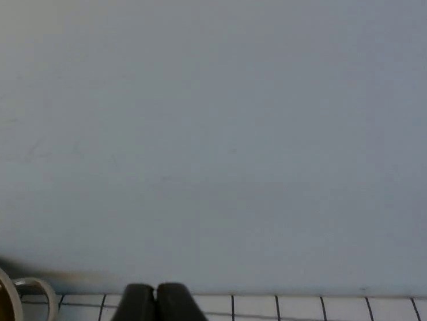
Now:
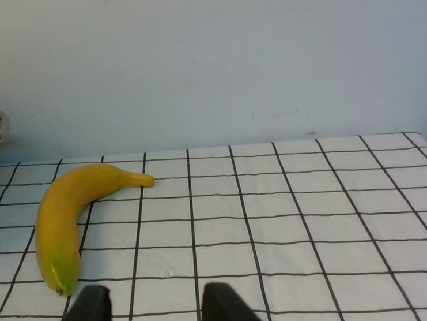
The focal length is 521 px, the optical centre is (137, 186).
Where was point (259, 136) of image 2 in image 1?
[308, 287]
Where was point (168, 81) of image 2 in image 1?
[220, 242]
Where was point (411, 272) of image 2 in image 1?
out of view
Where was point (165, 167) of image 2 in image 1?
out of view
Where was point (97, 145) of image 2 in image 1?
hidden
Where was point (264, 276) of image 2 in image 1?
out of view
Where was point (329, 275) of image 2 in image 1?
out of view
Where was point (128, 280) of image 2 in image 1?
out of view
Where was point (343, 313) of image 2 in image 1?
out of view
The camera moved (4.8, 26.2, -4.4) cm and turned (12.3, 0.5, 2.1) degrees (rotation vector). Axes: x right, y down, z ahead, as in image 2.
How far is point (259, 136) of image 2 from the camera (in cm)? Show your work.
Match in image 1: (308, 287)
Lens distortion: small
Without the rotation = (308, 287) rotated by (-12.3, -0.5, -2.1) degrees = (320, 403)
Shift in y = 403 - 136 = 267 px
Pixels from centre = 403 - 186 = 217 px
Depth = (focal length × move down - pixels from centre × move ahead) / shift = (521 × 26.2 - 217 × (-4.4)) / 267 = (13650.2 - (-954.8)) / 267 = 14605 / 267 = 54.7 cm
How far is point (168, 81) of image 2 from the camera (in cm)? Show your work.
Match in image 1: (220, 242)
Lens distortion: small
Without the rotation = (220, 242) rotated by (-12.3, -0.5, -2.1) degrees = (223, 356)
Shift in y = 356 - 81 = 275 px
Pixels from centre = 356 - 186 = 170 px
Depth = (focal length × move down - pixels from centre × move ahead) / shift = (521 × 26.2 - 170 × (-4.4)) / 275 = (13650.2 - (-748)) / 275 = 14398.2 / 275 = 52.4 cm
